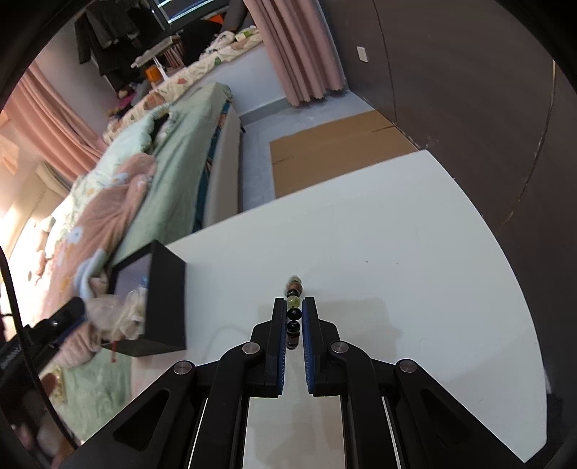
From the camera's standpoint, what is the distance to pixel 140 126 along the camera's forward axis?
23.96 inches

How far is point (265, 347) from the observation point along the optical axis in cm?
7.8

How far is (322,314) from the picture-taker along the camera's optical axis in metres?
0.175

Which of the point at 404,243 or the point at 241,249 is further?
the point at 241,249

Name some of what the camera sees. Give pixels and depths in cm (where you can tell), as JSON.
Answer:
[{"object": "bead bracelet", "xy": [294, 314]}, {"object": "white table", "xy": [397, 253], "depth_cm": 17.7}, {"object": "black box", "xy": [166, 303], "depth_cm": 19.9}, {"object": "bed", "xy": [173, 159], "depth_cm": 52.3}]

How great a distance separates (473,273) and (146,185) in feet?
2.076

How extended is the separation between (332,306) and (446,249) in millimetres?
112

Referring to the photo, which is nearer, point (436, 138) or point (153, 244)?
point (153, 244)

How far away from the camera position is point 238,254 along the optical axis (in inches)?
9.46

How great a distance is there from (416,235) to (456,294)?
6.4 centimetres

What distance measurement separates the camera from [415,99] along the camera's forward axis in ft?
2.003

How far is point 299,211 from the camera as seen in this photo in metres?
0.240

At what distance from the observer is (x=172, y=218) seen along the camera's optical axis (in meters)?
0.421

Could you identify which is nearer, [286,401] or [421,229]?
[286,401]

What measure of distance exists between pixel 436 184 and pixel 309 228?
0.480 ft

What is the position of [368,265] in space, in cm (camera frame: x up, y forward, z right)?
(-1.5, 18.3, 6.5)

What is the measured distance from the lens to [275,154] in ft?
3.638

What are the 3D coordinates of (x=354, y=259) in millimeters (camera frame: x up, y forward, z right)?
(-9, 190, 55)
